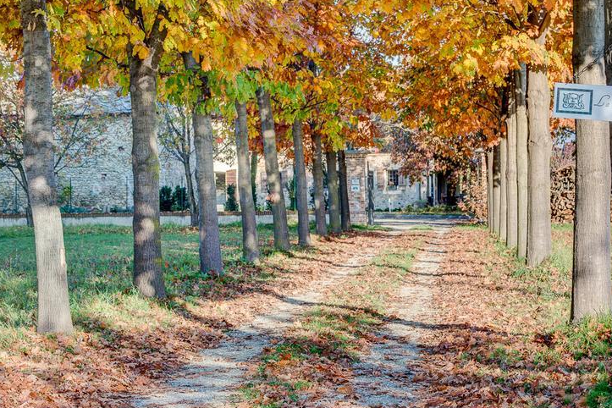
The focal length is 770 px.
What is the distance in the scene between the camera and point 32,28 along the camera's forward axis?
8905 mm

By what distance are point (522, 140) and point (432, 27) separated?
5.81 metres

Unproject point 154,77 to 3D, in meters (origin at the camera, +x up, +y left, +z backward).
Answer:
(1.99, 2.38, -12.05)

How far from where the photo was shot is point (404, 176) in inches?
2105

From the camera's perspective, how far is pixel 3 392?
22.4 feet

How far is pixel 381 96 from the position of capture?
75.8ft

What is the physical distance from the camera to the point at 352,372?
8.15 m

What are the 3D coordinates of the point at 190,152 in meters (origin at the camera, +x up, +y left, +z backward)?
(2.69, 6.03, -40.18)

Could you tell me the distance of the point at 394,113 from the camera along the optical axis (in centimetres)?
2143

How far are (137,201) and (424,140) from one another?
102 feet

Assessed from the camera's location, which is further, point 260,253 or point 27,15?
point 260,253

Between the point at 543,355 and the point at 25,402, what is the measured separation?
4940 millimetres

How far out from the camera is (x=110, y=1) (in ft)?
35.1

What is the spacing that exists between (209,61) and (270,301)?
451cm

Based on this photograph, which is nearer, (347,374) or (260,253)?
(347,374)

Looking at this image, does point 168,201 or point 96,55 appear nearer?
point 96,55

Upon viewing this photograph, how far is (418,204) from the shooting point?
6088 centimetres

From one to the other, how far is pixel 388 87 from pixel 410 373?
14329mm

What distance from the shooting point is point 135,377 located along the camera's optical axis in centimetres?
809

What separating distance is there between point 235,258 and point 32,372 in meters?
10.7

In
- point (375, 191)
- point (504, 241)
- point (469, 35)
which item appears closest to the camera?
point (469, 35)

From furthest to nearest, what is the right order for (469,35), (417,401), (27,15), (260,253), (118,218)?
(118,218) > (260,253) > (469,35) > (27,15) > (417,401)

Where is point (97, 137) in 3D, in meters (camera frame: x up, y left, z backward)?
(3.27, 10.24, -37.81)
